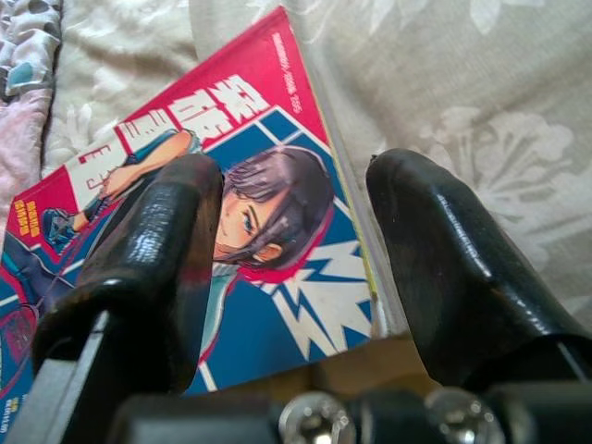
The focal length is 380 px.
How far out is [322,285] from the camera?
0.409 ft

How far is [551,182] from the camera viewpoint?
0.340ft

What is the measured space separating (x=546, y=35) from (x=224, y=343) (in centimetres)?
14.9

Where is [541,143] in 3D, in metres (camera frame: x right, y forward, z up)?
(0.074, 0.108, 0.022)

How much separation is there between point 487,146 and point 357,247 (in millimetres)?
52

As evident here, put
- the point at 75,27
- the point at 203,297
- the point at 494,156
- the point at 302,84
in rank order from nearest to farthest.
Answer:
the point at 203,297, the point at 494,156, the point at 302,84, the point at 75,27

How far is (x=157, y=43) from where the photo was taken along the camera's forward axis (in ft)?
0.84

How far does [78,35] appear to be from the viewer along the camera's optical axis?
0.35 meters

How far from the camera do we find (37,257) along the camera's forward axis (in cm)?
20.3

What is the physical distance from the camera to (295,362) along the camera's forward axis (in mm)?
120

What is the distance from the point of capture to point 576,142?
101mm

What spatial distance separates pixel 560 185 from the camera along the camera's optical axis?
0.336ft

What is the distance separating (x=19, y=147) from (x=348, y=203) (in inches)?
11.15

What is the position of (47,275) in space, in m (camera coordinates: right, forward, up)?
(-0.128, 0.194, -0.030)

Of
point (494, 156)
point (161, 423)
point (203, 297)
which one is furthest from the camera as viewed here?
point (494, 156)

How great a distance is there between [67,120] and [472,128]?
0.30 m

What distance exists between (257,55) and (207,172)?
11.3 centimetres

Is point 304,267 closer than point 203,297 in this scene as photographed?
No

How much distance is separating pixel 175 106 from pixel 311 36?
7.6 centimetres

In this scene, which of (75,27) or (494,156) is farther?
(75,27)

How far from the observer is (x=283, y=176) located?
148 mm

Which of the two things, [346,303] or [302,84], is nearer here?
[346,303]

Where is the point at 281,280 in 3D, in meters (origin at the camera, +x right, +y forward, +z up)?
(-0.004, 0.133, -0.022)
